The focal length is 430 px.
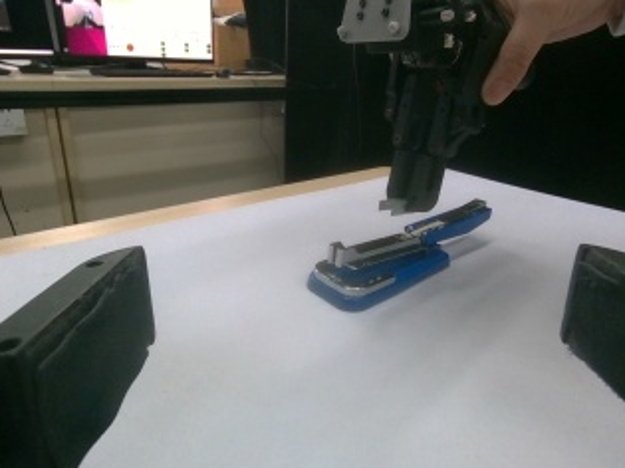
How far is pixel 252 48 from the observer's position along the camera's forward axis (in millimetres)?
1628

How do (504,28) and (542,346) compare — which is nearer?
(504,28)

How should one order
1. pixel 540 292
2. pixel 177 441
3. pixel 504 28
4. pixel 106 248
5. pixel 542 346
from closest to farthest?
1. pixel 177 441
2. pixel 504 28
3. pixel 542 346
4. pixel 540 292
5. pixel 106 248

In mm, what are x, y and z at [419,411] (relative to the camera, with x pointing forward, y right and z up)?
(229, 57, -95)

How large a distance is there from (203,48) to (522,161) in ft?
4.212

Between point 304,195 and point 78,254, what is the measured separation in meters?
0.272

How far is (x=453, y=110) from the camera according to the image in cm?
27.6

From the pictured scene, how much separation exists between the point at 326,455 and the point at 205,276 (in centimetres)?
19.0

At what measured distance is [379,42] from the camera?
0.808 ft

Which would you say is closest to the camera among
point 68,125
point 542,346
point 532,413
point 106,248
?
point 532,413

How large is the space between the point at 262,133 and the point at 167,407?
1505 millimetres

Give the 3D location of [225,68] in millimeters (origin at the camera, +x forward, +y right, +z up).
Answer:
(1682, -343, 649)

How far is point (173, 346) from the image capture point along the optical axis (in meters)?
0.268

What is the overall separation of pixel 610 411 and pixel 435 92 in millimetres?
216

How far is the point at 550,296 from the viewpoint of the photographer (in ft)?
1.151

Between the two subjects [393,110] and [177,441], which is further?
[393,110]

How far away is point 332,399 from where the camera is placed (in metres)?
0.234

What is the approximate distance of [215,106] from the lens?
4.890 feet

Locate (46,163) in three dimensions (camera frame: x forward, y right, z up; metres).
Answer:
(1.230, -0.766, 0.203)

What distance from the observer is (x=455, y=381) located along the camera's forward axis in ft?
0.824

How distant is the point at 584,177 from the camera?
81.0 centimetres

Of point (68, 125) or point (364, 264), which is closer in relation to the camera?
point (364, 264)

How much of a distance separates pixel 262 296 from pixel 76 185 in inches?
47.34
